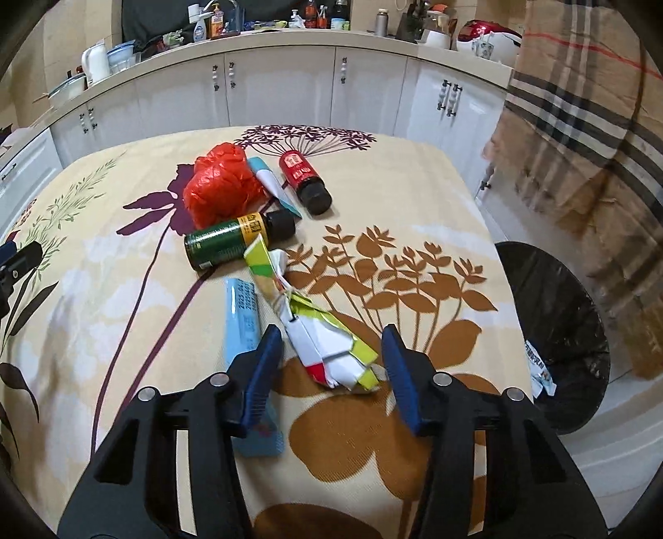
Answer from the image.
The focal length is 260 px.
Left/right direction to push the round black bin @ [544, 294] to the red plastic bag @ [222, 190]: left.
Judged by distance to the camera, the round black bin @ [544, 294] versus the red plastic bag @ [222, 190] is farther.
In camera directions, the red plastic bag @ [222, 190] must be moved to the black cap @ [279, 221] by 3.8 cm right, 2.1 cm down and 0.7 cm forward.
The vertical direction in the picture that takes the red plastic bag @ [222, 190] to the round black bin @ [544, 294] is down.
